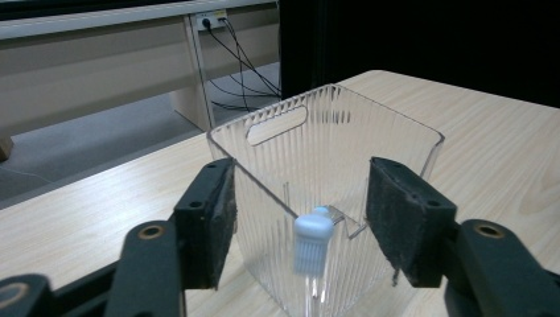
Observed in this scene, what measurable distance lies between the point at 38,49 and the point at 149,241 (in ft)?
4.645

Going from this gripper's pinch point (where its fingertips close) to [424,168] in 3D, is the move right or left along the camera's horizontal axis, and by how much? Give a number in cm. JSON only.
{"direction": "right", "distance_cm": 7.2}

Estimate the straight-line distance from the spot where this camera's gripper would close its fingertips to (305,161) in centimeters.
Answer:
11.4

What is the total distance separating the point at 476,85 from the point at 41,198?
3.469 ft

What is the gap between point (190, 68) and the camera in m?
1.470

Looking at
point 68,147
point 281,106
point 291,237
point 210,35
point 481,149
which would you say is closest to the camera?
point 291,237

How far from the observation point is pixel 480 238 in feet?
0.201

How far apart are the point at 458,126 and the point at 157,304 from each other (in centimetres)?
43.0

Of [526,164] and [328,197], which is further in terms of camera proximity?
[526,164]

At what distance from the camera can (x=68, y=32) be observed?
43.42 inches

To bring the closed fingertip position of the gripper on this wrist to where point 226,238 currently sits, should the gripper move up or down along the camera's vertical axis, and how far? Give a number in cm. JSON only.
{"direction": "down", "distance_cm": 1.7}

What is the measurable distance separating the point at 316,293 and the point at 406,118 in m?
0.117

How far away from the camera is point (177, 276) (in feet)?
0.177

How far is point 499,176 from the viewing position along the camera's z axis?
29.3cm

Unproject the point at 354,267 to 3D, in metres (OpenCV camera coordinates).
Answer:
(0.040, 0.059, 0.155)

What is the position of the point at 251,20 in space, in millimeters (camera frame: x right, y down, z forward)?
(-154, -748, 1543)

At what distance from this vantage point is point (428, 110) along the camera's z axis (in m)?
0.427

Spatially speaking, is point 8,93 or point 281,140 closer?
point 281,140

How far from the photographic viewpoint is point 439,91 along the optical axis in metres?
0.483

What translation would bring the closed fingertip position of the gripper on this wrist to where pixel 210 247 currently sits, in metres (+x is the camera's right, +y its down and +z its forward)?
(-0.027, 0.015, -0.041)

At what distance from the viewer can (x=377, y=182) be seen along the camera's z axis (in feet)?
0.311

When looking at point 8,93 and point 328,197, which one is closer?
point 328,197

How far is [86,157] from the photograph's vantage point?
1629 millimetres

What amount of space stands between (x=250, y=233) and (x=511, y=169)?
294 millimetres

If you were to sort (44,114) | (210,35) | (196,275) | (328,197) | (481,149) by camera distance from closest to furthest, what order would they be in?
(196,275)
(328,197)
(481,149)
(44,114)
(210,35)

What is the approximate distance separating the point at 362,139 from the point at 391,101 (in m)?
0.290

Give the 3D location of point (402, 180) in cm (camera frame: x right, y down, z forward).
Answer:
(3.6, 0.6, 8.3)
